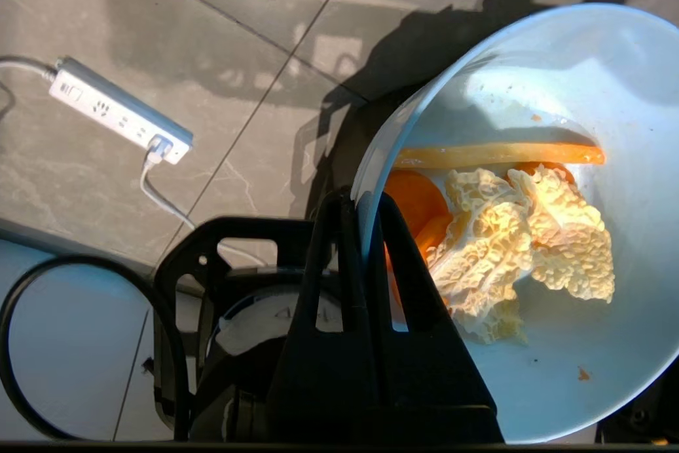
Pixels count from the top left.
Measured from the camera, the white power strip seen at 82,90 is 60.8 centimetres away.
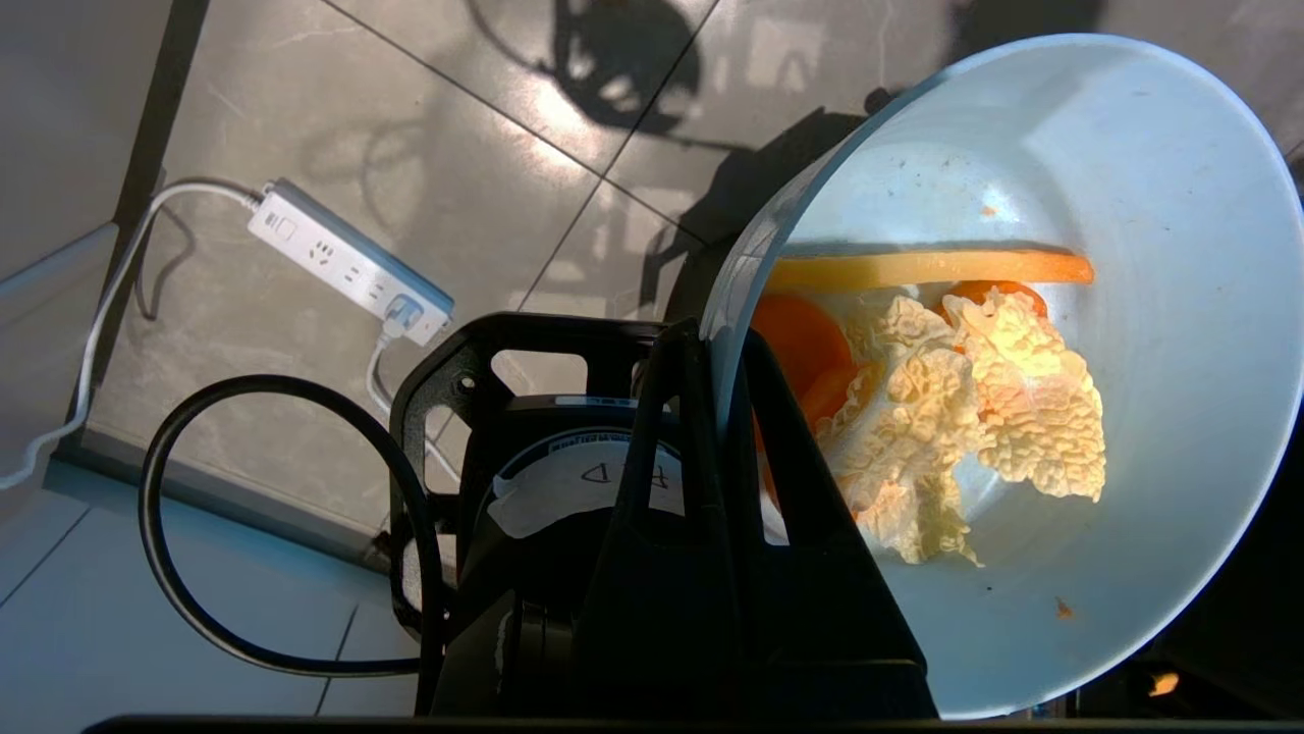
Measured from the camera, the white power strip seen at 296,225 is 65.1 centimetres away.
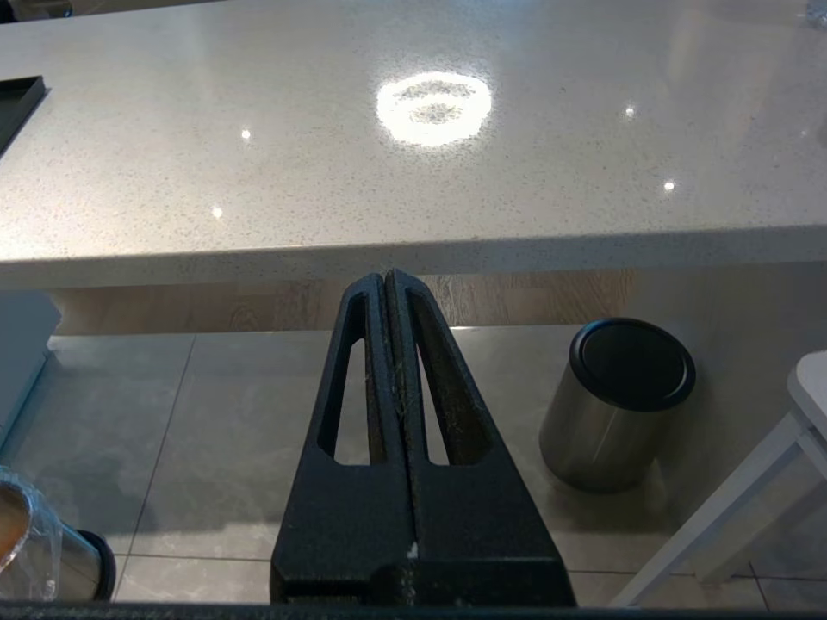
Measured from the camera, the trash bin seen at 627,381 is 93.3 centimetres away.
